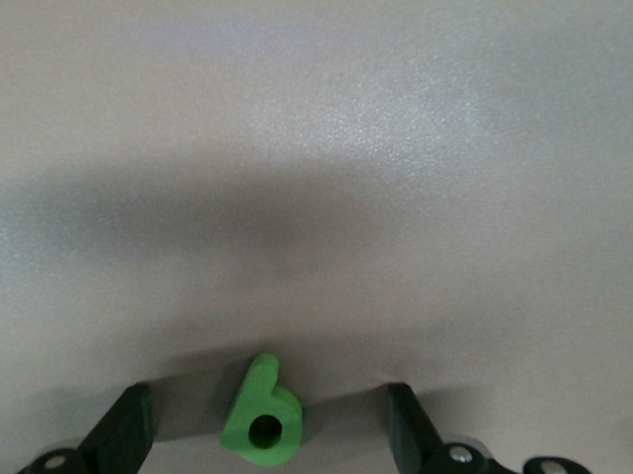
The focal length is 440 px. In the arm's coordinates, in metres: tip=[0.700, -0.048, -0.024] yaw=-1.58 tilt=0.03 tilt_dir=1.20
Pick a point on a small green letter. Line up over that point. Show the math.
Small green letter: at (264, 426)
Going straight down, the gripper lands at: (271, 394)
Error right in the picture ≈ -0.001 m
Error up in the picture ≈ -0.002 m
Picture right, in the arm's axes = (cos(yaw), sin(yaw)) = (cos(-1.58), sin(-1.58)) = (-0.009, -1.000)
Picture up, in the arm's axes = (-sin(yaw), cos(yaw)) = (1.000, -0.009)
Move = error right × picture right + error up × picture up = -0.001 × (-0.009, -1.000) + (-0.002) × (1.000, -0.009) = (-0.002, 0.001) m
Goal = tip + move = (0.700, -0.048) + (-0.002, 0.001) = (0.698, -0.047) m
Distance to move = √((-0.002)² + 0.001²) = 0.002 m
Lined up before moving (within 0.02 m)? 0.002 < 0.02, so yes
